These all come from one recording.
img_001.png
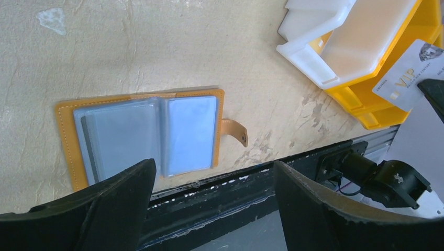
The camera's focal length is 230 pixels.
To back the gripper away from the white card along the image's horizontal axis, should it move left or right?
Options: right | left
left
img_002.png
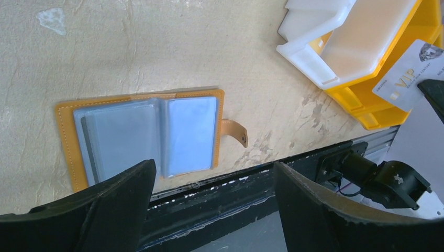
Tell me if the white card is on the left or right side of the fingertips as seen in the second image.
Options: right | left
right
